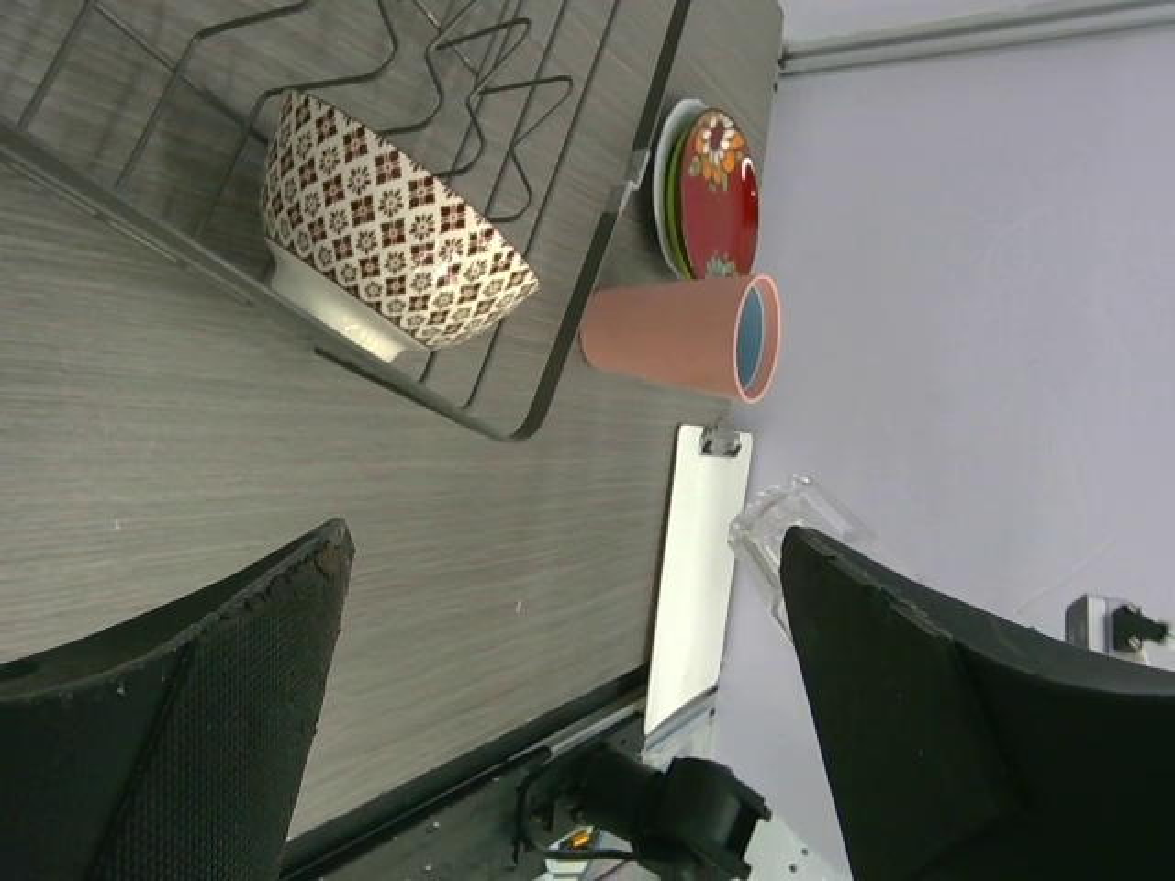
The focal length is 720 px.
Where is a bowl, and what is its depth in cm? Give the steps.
Location: (386, 256)
Edge pixels: (264, 173), (497, 320)
Span in the image = sqrt((497 - 264)^2 + (320 - 173)^2) = 275 px
Real span: about 9.4 cm
Distance = focal length * real span / span in the image = 720 * 9.4 / 275 = 24.6 cm
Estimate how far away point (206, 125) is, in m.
0.29
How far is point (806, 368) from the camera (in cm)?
86.3
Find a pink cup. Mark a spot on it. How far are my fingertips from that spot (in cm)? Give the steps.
Where the fingertips would meet: at (573, 532), depth: about 14.9 cm
Pink cup: at (683, 334), depth: about 47.5 cm
Forward = object depth - fingertip depth = 47.5 - 14.9 = 32.6 cm
Right of the fingertips: about 6.5 cm
Down from the fingertips: about -9.0 cm
Straight-line distance = sqrt(forward^2 + right^2 + down^2) = sqrt(32.6^2 + 6.5^2 + (-9.0)^2) = 34.4 cm
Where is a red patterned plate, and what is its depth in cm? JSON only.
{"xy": [720, 184], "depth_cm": 63.2}
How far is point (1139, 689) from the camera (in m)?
0.06
